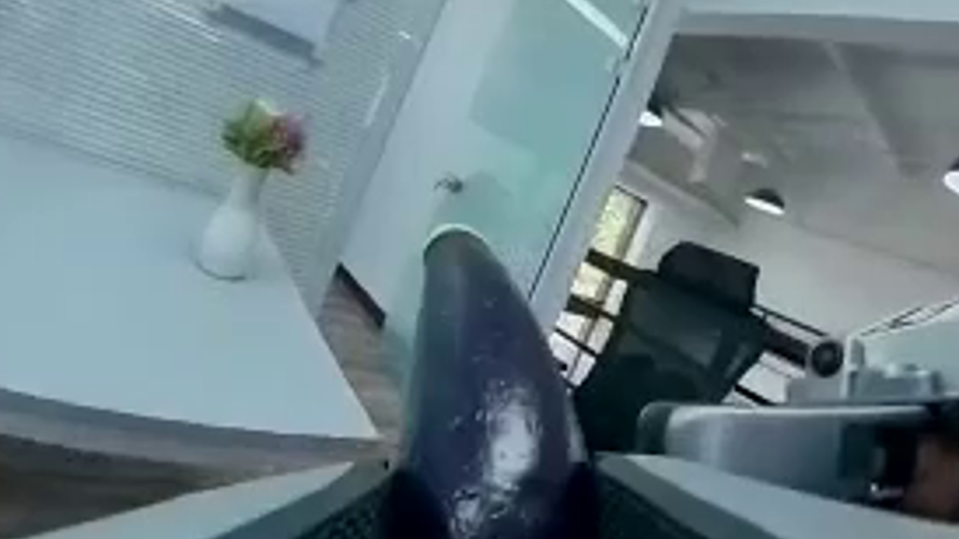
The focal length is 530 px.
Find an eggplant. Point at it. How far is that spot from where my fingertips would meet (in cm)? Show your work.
Where the fingertips would meet: pixel (541, 447), depth ≈ 11.0 cm
Eggplant: pixel (484, 453), depth ≈ 9.8 cm
Ahead = object depth − fingertip depth = 9.8 − 11.0 = -1.2 cm
Right of the fingertips ≈ -1.2 cm
Down from the fingertips ≈ -0.4 cm
Distance = √(ahead² + right² + down²) = √((-1.2)² + (-1.2)² + (-0.4)²) = 1.7 cm
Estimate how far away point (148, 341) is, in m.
0.563
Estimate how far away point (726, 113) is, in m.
5.204
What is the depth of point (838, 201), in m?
5.073
